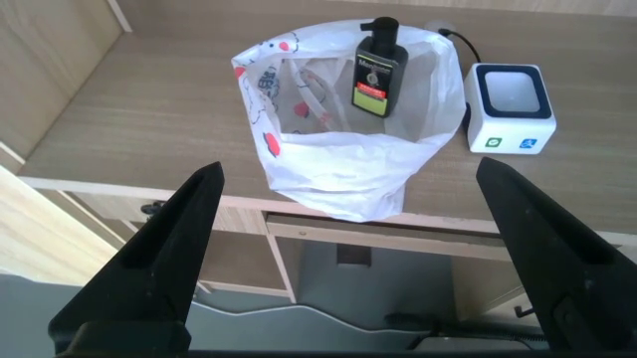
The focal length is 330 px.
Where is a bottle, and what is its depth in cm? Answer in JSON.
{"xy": [381, 59], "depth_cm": 39.6}
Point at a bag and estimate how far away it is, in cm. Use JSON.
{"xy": [341, 155], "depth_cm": 32.4}
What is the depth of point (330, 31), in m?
0.440
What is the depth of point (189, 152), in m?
0.435
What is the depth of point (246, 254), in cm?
95.4
